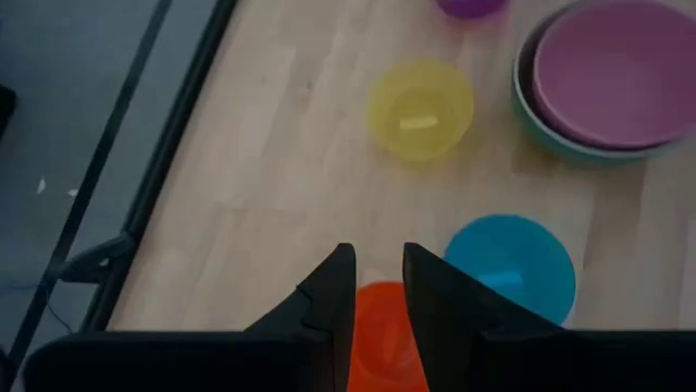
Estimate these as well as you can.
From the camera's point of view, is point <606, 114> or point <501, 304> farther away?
Point <606, 114>
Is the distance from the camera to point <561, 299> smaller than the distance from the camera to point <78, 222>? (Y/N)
Y
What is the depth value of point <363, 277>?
399 mm
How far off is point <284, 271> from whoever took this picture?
419 mm
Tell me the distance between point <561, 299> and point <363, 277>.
196 mm
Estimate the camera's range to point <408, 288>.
100 mm
